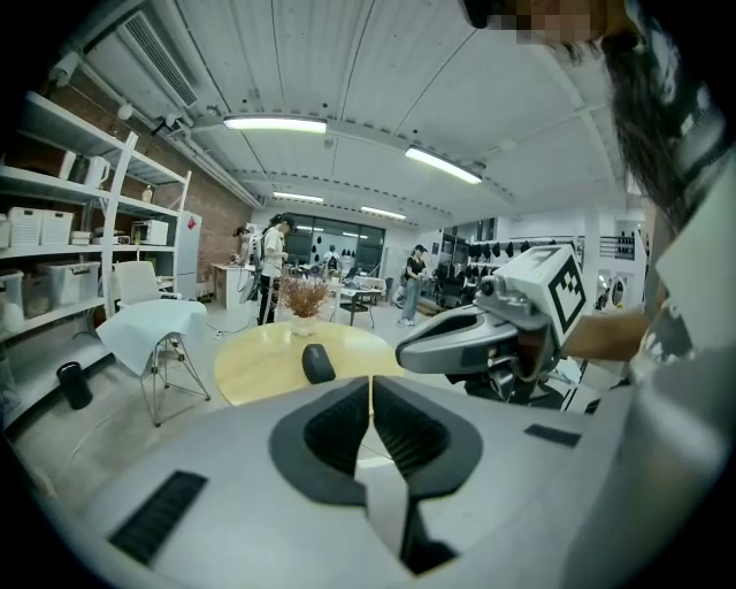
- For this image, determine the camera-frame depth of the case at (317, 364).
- 39.4 cm
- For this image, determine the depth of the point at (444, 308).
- 384.0 cm
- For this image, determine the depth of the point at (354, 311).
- 259.9 cm
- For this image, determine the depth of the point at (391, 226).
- 498.2 cm
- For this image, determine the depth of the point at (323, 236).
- 473.6 cm
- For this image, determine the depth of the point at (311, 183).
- 346.2 cm
